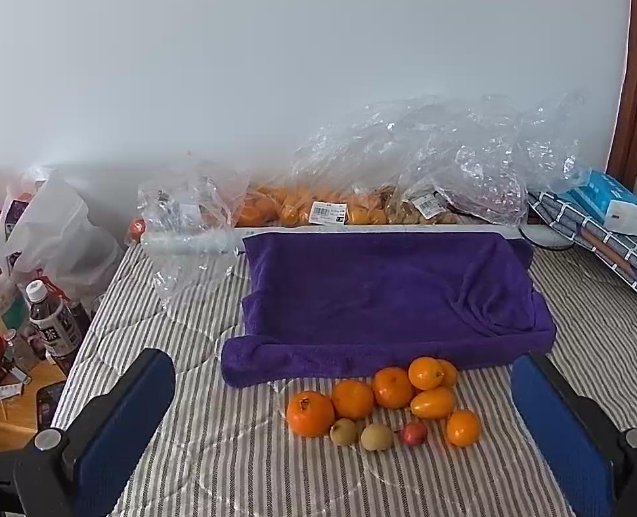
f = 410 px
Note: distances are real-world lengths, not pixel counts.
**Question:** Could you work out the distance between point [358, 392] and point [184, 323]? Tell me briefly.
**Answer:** About 236 mm, straight-line.

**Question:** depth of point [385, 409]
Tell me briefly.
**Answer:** Close to 369 mm.

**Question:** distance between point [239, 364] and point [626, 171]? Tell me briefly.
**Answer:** Somewhere around 844 mm.

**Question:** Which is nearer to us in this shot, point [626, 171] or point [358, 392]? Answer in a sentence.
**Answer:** Point [358, 392] sits closer.

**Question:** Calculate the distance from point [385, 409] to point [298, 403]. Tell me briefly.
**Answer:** About 88 mm.

